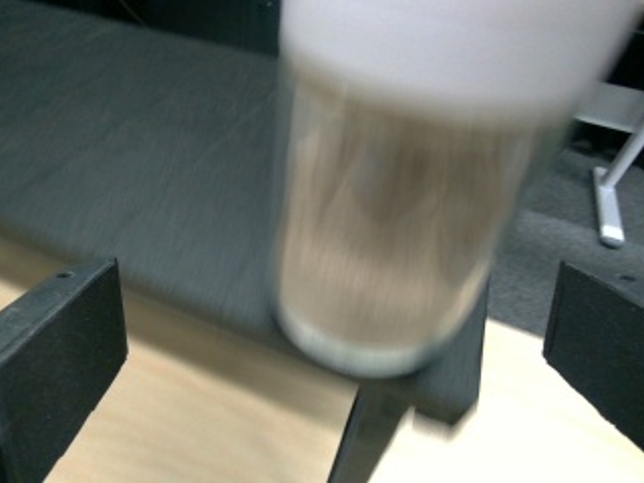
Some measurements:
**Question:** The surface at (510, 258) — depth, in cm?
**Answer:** approximately 166.8 centimetres

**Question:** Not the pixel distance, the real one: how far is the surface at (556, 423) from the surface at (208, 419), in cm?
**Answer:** approximately 27.8 centimetres

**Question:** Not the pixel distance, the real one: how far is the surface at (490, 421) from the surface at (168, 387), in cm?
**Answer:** approximately 25.9 centimetres

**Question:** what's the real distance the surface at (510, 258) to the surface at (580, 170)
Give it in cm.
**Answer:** approximately 87.9 centimetres

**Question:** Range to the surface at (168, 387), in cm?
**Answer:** approximately 34.0 centimetres

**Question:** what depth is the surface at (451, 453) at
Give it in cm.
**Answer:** approximately 33.7 centimetres

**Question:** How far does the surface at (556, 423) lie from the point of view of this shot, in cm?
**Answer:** approximately 36.5 centimetres

